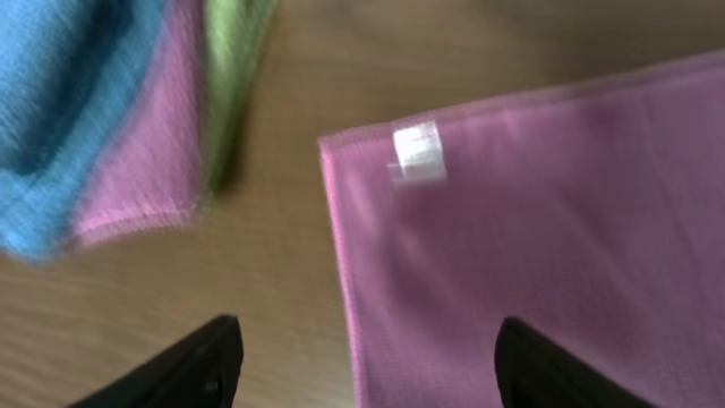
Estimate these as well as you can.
In the approach direction, what's the distance between the fingertips and the green cloth at pixel <238, 18> in centimetres? -> 15.9 centimetres
The blue cloth at pixel <102, 68> within 36 centimetres of the fingers' ends? -> Yes
Is the gripper's aim off the green cloth at pixel <238, 18> by no more than 5 centimetres? -> No
